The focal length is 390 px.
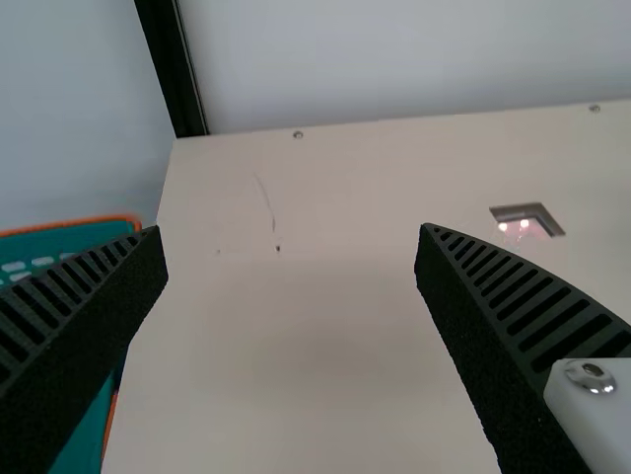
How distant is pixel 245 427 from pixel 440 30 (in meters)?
0.532

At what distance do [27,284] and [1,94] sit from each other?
0.563m

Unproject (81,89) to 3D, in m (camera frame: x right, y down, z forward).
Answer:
(-0.312, -0.188, 0.506)

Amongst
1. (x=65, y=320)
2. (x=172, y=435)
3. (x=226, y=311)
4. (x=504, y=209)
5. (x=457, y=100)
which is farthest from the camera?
(x=457, y=100)

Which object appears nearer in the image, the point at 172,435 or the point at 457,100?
the point at 172,435

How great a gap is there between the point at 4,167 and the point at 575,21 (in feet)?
2.783

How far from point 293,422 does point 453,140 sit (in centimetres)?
40.7

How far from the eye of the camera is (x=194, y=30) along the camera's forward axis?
0.482 meters

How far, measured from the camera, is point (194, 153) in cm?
51.0

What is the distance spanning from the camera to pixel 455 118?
1.830 feet

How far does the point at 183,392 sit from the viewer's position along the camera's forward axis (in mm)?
289

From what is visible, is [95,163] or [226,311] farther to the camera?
[95,163]

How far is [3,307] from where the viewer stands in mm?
82

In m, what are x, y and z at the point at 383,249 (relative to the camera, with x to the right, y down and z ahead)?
(0.067, 0.018, 0.383)

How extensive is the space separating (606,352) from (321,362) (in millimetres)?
251

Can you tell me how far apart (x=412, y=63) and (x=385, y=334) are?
40.6 cm

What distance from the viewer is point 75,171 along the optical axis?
1.912 ft

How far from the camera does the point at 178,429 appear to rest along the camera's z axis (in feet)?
0.887

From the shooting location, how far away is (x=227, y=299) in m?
0.346

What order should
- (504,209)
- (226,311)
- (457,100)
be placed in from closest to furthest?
(226,311) < (504,209) < (457,100)

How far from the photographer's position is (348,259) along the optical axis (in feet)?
1.232

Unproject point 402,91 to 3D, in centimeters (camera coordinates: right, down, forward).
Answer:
(13.1, -20.9, 57.5)

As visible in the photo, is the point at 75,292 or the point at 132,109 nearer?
the point at 75,292
